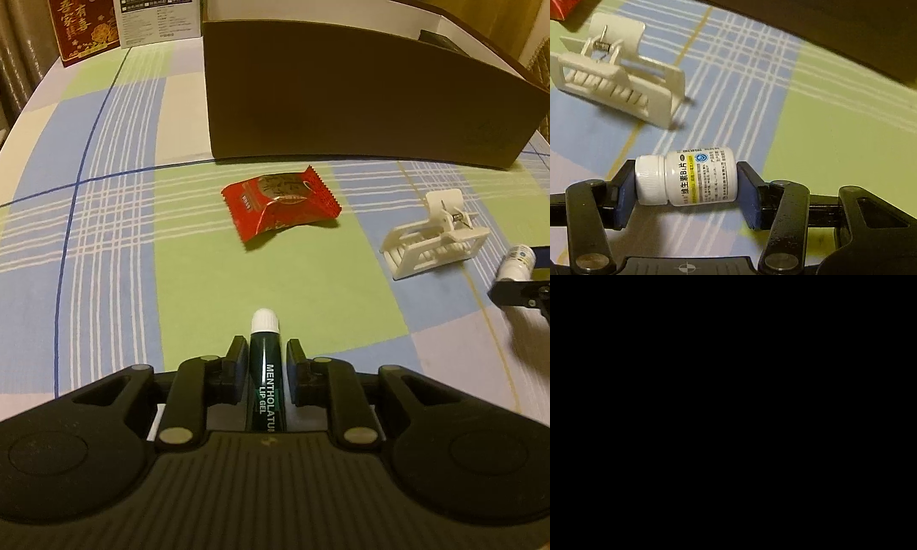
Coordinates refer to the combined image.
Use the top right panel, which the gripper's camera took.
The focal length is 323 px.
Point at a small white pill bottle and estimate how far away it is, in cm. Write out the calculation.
Pixel: (696, 177)
Endpoints: (683, 150), (688, 206)
Apparent size = √((688 - 683)² + (206 - 150)²) = 56 px
Physical size ≈ 2.4 cm
Depth = focal length · physical size / apparent size = 323 · 2.4 / 56 = 13.8 cm
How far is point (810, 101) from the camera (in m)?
0.19
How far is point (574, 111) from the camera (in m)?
0.19
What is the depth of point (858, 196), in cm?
8.1
